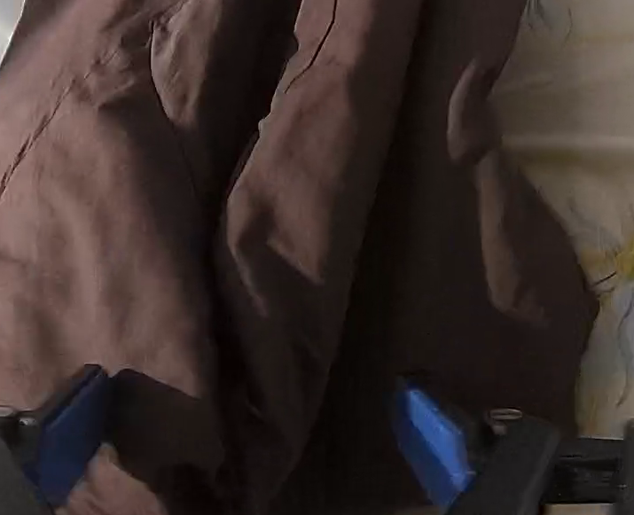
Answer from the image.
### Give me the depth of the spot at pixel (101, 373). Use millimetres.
141 millimetres

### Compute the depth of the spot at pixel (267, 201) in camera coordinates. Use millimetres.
167 millimetres

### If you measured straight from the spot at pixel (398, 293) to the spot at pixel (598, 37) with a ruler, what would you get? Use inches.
6.1 inches

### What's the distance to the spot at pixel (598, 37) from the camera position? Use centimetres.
24.0 centimetres

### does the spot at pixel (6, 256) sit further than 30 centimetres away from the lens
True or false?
False

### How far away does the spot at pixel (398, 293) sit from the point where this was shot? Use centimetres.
16.3 centimetres

